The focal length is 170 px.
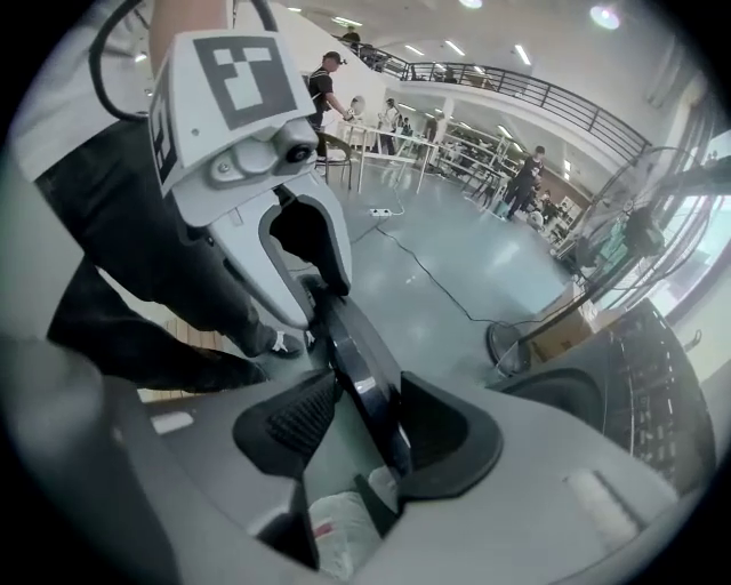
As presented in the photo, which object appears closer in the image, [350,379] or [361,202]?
[350,379]

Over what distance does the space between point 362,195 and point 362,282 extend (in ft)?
4.88

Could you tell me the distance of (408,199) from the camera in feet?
7.42

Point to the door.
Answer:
[355,349]

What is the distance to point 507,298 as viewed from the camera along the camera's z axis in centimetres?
129.3

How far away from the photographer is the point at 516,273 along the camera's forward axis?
63.89 inches

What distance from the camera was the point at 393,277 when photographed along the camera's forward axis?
1.21m

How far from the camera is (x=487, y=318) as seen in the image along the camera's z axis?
3.621 ft

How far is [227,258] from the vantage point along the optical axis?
0.08 m

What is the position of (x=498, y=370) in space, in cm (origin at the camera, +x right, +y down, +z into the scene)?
(78.5, 49.5, 83.8)

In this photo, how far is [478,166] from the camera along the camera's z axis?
3584 millimetres

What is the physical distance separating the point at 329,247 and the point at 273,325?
2.744 feet

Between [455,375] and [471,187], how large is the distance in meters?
4.87

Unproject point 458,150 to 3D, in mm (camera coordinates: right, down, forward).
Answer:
(2737, -4225, 4046)

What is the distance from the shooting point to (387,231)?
159.7cm

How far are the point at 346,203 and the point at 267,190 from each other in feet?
6.52

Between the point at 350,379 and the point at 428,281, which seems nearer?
the point at 350,379
